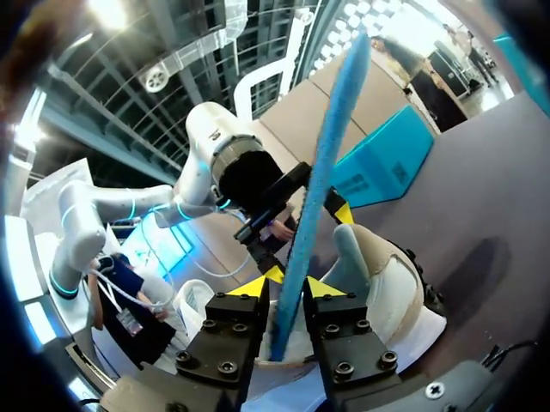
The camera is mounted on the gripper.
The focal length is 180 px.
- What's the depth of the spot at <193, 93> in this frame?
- 3597 millimeters
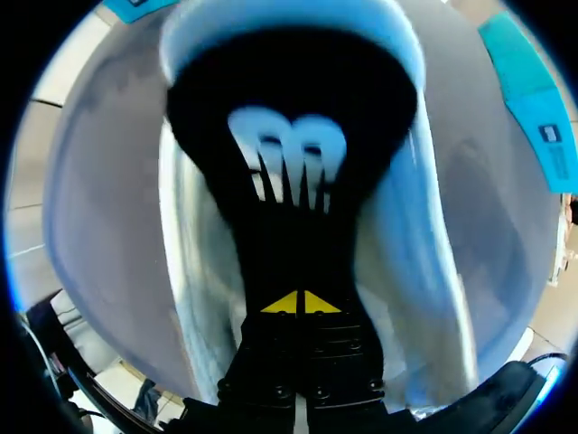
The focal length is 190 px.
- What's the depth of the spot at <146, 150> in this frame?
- 121 millimeters
